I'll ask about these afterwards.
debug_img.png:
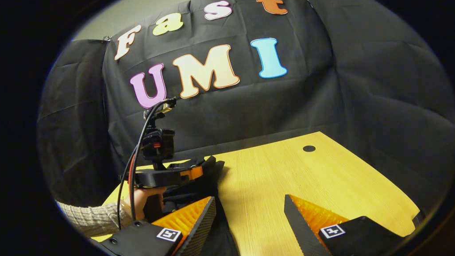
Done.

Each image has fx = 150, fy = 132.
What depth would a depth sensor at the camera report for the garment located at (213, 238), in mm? 218
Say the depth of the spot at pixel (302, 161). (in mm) 433
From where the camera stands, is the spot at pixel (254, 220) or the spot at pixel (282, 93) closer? spot at pixel (254, 220)
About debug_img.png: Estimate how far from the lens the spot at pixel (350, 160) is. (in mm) 348
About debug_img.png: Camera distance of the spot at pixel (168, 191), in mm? 382
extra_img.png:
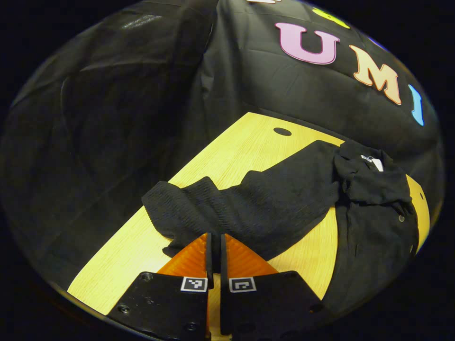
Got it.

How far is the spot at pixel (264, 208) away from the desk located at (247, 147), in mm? 166
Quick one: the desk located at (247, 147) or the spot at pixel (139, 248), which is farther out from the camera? desk located at (247, 147)
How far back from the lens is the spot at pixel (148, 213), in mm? 146
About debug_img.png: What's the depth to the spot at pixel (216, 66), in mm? 789
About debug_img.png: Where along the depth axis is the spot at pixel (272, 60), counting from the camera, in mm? 753
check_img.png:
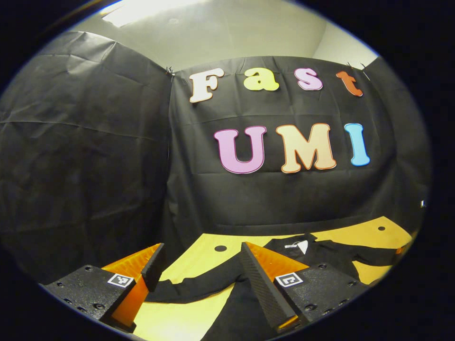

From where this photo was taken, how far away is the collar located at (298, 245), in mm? 461
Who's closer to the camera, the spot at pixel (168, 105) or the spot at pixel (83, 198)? spot at pixel (83, 198)
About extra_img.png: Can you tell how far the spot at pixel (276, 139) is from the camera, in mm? 335
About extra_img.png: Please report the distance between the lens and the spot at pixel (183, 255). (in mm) 87
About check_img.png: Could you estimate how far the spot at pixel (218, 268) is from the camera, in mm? 386
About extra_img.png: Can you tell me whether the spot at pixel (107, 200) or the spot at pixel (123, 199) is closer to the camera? spot at pixel (107, 200)
